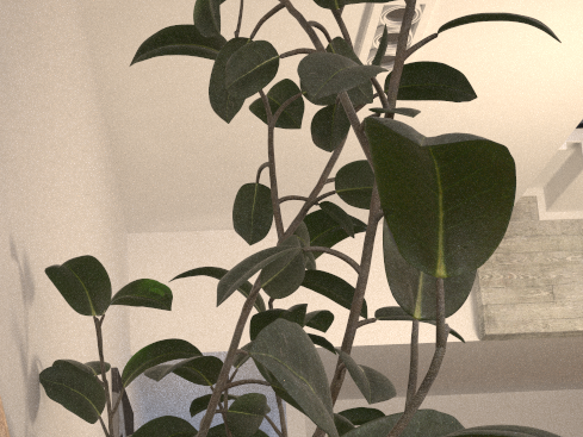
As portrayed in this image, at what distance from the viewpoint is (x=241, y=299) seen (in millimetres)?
6820

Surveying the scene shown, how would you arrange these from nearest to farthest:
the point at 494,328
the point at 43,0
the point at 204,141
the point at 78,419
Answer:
the point at 43,0, the point at 78,419, the point at 204,141, the point at 494,328

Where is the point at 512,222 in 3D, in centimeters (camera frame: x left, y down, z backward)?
(-142, 3, -697)

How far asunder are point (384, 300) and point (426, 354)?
0.55 meters

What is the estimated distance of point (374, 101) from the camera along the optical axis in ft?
17.7

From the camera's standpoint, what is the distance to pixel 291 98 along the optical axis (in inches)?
80.3

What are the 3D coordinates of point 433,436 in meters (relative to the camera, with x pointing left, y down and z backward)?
(-0.15, 0.24, -1.14)

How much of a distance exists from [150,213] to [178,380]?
1.44 metres

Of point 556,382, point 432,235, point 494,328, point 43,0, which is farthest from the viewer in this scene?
point 556,382

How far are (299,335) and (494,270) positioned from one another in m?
6.01

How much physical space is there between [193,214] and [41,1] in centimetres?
370

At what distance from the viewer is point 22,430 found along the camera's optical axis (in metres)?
2.23

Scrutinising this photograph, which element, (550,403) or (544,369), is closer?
(544,369)

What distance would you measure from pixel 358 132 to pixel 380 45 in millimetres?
548

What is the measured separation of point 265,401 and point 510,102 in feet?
12.7

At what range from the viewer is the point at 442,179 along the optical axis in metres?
0.96

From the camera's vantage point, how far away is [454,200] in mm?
976

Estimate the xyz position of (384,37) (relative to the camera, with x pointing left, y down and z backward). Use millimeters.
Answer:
(-173, -336, -2064)

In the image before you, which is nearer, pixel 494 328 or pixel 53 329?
pixel 53 329

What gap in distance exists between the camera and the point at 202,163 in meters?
5.95

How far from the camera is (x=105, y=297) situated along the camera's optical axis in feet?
8.13

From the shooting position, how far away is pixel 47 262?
9.24 ft
